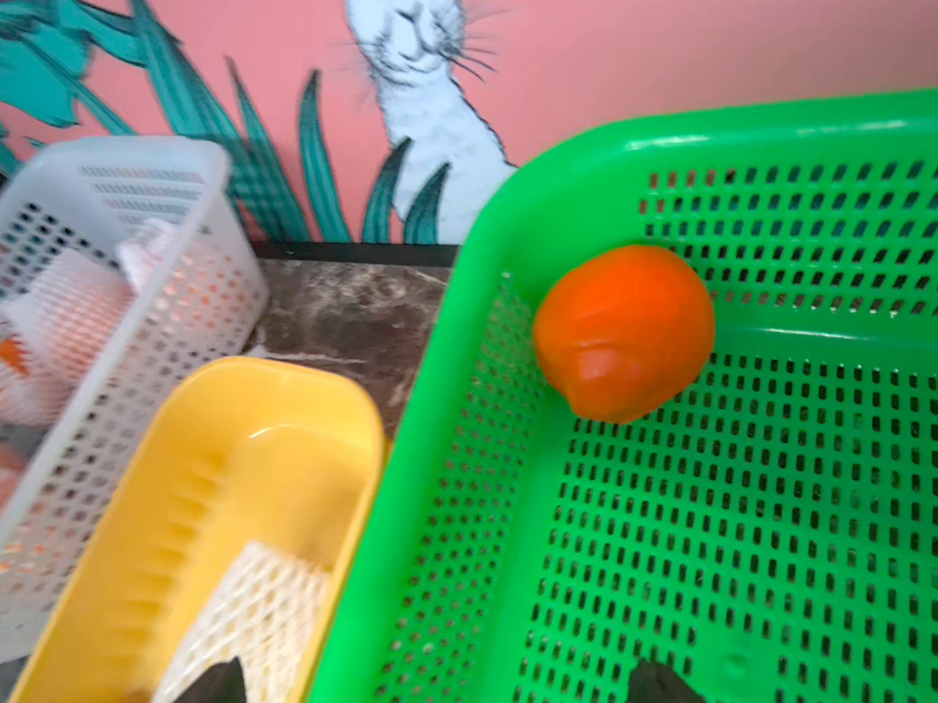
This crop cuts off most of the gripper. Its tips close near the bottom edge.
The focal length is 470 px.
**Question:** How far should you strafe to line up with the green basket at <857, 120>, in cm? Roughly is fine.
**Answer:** right: 15 centimeters

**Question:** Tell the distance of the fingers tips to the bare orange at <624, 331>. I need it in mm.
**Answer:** 154 millimeters

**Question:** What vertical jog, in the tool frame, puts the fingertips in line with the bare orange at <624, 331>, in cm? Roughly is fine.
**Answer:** up: 3 centimeters

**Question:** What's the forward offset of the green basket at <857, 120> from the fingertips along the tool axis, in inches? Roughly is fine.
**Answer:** 5 inches

